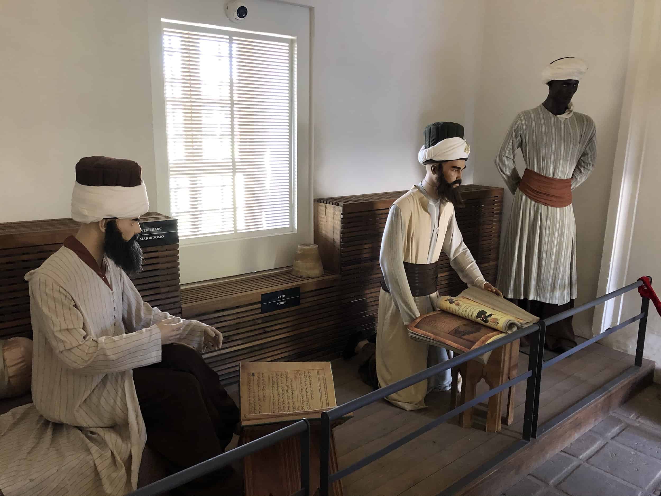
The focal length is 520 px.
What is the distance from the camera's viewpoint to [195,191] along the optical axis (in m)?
3.01

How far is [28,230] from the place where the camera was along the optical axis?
7.22 ft

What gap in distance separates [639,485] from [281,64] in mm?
2955

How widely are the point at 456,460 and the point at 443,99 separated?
2782mm

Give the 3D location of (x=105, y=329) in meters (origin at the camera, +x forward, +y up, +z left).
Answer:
(1.93, -0.30, 0.83)

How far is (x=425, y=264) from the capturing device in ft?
9.36

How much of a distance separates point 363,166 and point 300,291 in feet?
3.64

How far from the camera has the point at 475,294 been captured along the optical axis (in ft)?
9.13

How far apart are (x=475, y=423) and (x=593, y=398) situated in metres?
0.78

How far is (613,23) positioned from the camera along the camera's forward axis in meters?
3.53

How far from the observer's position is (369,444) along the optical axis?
250 centimetres

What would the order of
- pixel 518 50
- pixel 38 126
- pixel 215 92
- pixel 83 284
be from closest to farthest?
pixel 83 284, pixel 38 126, pixel 215 92, pixel 518 50

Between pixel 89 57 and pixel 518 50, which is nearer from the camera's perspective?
pixel 89 57

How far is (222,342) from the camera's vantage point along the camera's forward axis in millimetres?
2402

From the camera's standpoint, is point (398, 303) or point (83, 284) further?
point (398, 303)

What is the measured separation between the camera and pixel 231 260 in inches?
128

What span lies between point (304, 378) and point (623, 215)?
268cm

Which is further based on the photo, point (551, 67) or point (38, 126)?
point (551, 67)

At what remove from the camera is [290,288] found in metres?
3.12

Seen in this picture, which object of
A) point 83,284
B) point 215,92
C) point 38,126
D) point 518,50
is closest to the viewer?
point 83,284

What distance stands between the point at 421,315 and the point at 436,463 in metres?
0.72

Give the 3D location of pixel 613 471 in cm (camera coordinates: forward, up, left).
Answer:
(258, -110, -139)

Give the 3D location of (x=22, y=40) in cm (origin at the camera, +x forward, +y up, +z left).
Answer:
(232, 92, 137)
